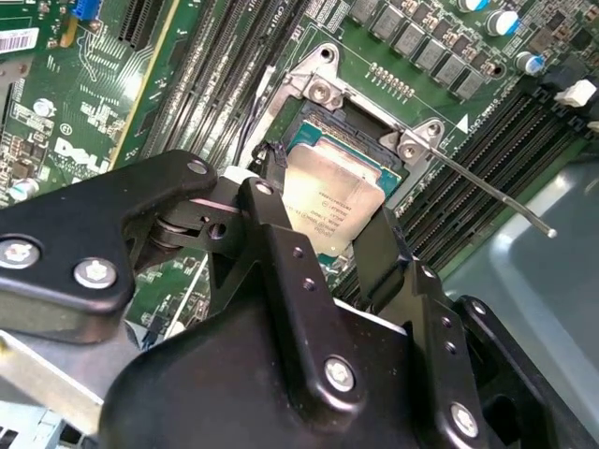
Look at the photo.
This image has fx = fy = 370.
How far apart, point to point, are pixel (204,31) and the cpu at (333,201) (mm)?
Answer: 84
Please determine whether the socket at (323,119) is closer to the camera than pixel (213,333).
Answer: no
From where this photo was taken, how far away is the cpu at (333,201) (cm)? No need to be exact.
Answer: 15
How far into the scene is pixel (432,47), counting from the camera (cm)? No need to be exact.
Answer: 14
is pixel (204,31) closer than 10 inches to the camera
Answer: yes
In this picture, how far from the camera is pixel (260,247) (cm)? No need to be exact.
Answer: 9
